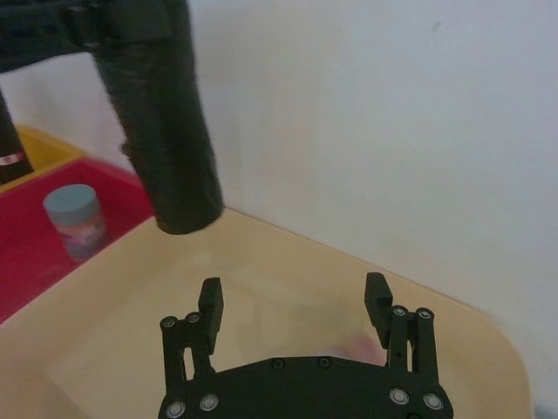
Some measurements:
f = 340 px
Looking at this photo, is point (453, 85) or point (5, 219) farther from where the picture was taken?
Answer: point (5, 219)
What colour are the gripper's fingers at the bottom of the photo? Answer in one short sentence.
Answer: The gripper's fingers are black.
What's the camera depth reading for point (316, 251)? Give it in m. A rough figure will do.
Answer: 0.34
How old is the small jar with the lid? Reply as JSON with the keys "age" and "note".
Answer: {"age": null, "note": "The photo can't show how old the jar is."}
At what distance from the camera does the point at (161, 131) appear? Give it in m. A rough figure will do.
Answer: 0.17
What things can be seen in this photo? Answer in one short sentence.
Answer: There is a black gripper, a dark cylindrical object, a small jar, a dark bottle-like object, red, yellow and beige surfaces or trays, and a pale wall.
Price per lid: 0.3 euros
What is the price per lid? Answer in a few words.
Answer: 0.3 euros per lid
